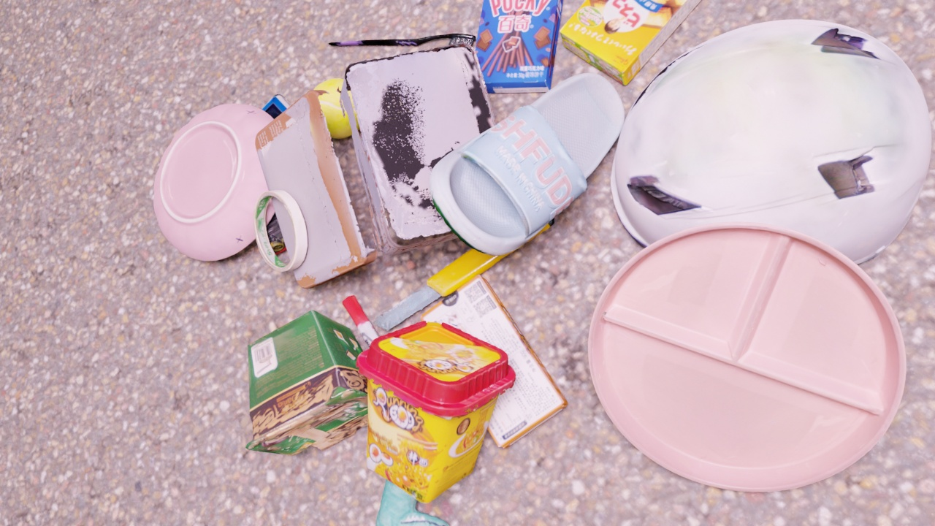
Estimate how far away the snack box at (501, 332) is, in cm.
64.8
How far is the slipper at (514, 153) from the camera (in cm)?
59.8
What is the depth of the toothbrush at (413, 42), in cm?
77.7
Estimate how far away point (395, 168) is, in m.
0.59
